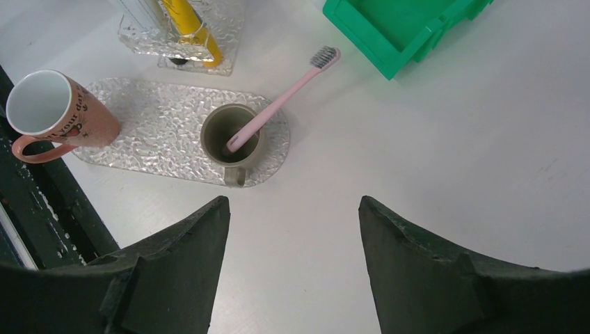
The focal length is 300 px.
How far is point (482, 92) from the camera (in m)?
0.353
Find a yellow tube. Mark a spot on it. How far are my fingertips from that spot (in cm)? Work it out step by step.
Where the fingertips would meet: pixel (294, 201), depth ≈ 14.9 cm
Yellow tube: pixel (193, 30), depth ≈ 31.0 cm
Ahead = object depth - fingertip depth = 31.0 - 14.9 = 16.1 cm
Right of the fingertips ≈ -10.6 cm
Down from the fingertips ≈ -15.8 cm
Distance = sqrt(ahead^2 + right^2 + down^2) = sqrt(16.1^2 + (-10.6)^2 + (-15.8)^2) = 24.9 cm
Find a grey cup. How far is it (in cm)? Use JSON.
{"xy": [232, 115], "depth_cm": 32.1}
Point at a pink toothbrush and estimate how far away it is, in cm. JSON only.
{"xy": [326, 57], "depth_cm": 22.8}
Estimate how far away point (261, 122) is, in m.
0.294
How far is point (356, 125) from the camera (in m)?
0.356
